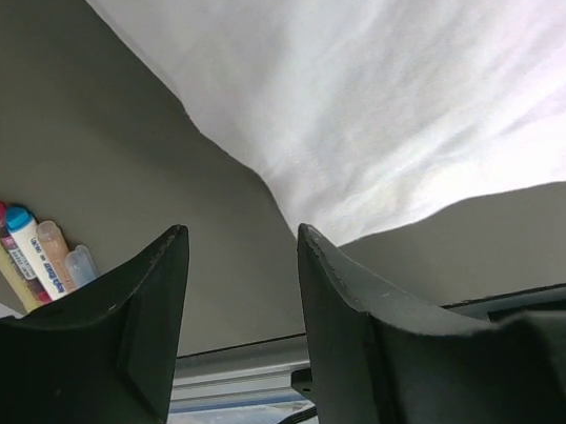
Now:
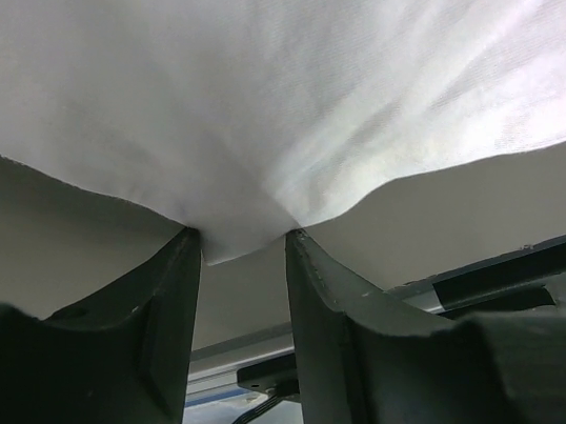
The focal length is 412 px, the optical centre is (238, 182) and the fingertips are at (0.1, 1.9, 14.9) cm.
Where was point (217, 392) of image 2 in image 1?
[265, 396]
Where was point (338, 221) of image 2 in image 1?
[416, 227]
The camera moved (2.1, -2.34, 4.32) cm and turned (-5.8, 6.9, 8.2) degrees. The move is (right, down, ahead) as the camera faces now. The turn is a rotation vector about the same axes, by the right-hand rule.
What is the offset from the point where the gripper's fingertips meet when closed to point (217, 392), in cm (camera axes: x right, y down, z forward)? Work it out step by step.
Match in image 1: (265, 396)
Lens distortion: small
With the camera's turn undone = (265, 396) rotated by (5.8, -6.9, -8.2) degrees = (241, 343)
Shift in y = 343 - 392 = -49 px
Pixels from centre = 343 - 182 = 161 px
Depth = (focal length * move down - pixels from centre * move ahead) / shift = (412 * (-2.34) - 161 * 4.32) / (-49) = (-964.08 - 695.52) / (-49) = -1659.6 / (-49) = 33.9 cm
Right of the camera = (x - centre x) * depth / focal length = (217 - 238) * 33.9 / 412 = -1.7 cm
Down from the camera = (y - centre y) * depth / focal length = (392 - 182) * 33.9 / 412 = 17.3 cm
Offset = (right, down, depth) - fingertips = (-1.7, 17.3, 33.9) - (0.1, 1.9, 14.9) = (-1.8, 15.4, 19.0) cm
Between the fingers? no
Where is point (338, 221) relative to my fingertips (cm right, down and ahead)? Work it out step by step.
Match in image 1: (416, 227)
Lens distortion: small
With the camera's turn undone = (416, 227) rotated by (5.8, -6.9, -8.2) degrees = (361, 163)
Shift in y = 163 - 221 = -58 px
Pixels from centre = 163 - 182 = -19 px
Depth = (focal length * move down - pixels from centre * move ahead) / shift = (412 * (-2.34) - (-19) * 4.32) / (-58) = (-964.08 - (-82.08)) / (-58) = -882 / (-58) = 15.2 cm
Right of the camera = (x - centre x) * depth / focal length = (338 - 238) * 15.2 / 412 = 3.7 cm
Down from the camera = (y - centre y) * depth / focal length = (221 - 182) * 15.2 / 412 = 1.4 cm
Offset = (right, down, depth) - fingertips = (3.7, 1.4, 15.2) - (0.1, 1.9, 14.9) = (3.6, -0.5, 0.3) cm
Between the fingers? maybe
